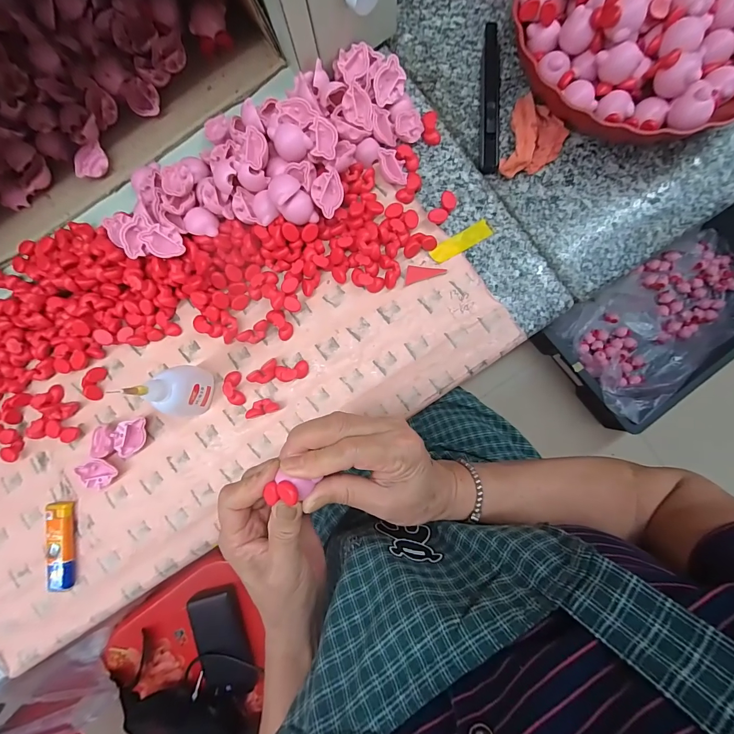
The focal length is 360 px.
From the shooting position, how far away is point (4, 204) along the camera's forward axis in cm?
35.3

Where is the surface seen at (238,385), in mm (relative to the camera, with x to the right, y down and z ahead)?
(-122, 18, 341)

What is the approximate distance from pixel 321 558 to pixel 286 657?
0.232ft

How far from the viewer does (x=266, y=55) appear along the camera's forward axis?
351 millimetres

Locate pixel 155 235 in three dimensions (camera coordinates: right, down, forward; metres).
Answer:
(-0.185, -0.115, 0.316)

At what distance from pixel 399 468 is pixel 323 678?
13.1 centimetres

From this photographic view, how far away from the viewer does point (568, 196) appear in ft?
1.14

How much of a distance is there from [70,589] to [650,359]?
1.29 m

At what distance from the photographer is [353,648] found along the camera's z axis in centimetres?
22.7

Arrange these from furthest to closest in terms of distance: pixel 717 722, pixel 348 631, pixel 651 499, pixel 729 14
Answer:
pixel 729 14 → pixel 651 499 → pixel 348 631 → pixel 717 722

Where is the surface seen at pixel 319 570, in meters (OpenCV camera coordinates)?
(-0.039, 0.166, 0.293)

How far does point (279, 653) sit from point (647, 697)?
0.774 ft

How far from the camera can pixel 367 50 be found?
337 mm

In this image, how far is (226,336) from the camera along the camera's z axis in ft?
1.10

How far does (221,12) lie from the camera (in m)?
0.34

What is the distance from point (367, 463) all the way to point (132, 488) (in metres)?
0.26

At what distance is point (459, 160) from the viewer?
35.0 cm

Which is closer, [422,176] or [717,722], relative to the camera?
[717,722]

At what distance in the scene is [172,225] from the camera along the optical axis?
0.32 meters

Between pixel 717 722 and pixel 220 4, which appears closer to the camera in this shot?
pixel 717 722

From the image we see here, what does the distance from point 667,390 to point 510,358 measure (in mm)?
385

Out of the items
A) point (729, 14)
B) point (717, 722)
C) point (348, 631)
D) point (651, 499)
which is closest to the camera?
point (717, 722)
